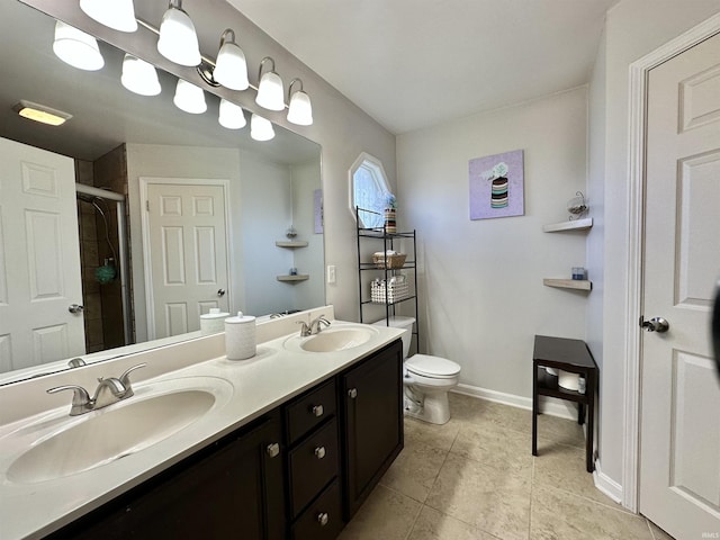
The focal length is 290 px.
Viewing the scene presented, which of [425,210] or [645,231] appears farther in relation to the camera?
[425,210]

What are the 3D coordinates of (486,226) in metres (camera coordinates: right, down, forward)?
(1.04, -0.36, 2.39)

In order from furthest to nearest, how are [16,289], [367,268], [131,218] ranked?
[367,268] → [131,218] → [16,289]

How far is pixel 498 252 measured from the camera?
235 cm

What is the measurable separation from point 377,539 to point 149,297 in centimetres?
140

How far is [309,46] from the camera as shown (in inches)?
63.4

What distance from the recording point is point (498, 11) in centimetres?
139

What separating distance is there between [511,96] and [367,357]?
2.15m

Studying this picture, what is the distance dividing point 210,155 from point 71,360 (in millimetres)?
952

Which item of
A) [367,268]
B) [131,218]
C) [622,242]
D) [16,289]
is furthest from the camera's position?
[367,268]

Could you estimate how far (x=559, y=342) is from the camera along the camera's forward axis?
2.03 m

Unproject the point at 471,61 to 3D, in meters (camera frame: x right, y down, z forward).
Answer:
(0.68, -1.26, 1.75)

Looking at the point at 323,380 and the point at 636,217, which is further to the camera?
the point at 636,217

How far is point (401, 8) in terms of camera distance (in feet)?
4.49

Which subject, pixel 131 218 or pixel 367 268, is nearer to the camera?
pixel 131 218

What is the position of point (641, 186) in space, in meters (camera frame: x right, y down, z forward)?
(1.23, -0.37, 1.26)

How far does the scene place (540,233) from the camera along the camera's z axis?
219cm

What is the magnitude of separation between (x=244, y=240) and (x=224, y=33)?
890mm

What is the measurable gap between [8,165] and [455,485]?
221 cm

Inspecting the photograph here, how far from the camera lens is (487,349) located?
2.45 metres

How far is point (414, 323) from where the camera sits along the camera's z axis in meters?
2.71

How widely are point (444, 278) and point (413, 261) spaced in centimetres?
33

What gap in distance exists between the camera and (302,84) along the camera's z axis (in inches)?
68.0
